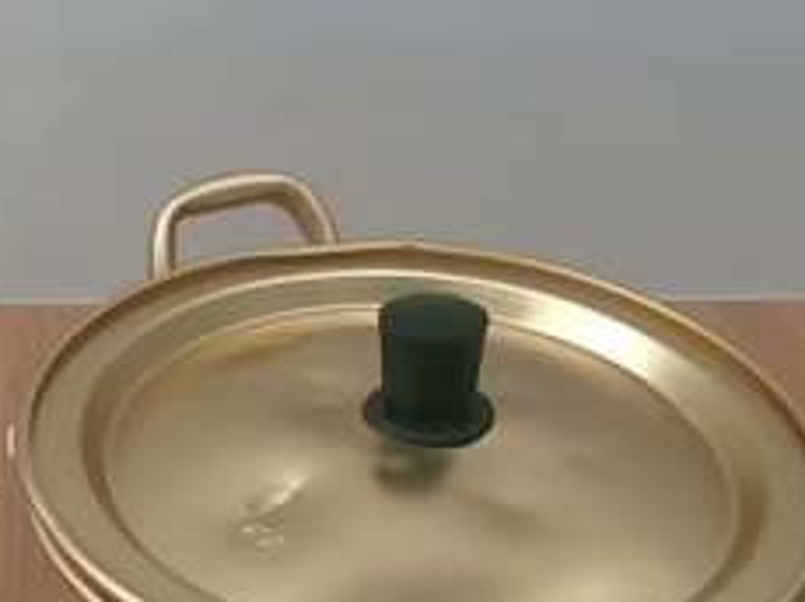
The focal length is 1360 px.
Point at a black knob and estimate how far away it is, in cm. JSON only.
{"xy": [425, 365], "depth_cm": 27.2}
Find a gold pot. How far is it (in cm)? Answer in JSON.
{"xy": [411, 568], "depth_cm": 25.2}
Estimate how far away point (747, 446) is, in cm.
29.3
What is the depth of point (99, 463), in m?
0.28
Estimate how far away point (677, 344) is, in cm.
32.8
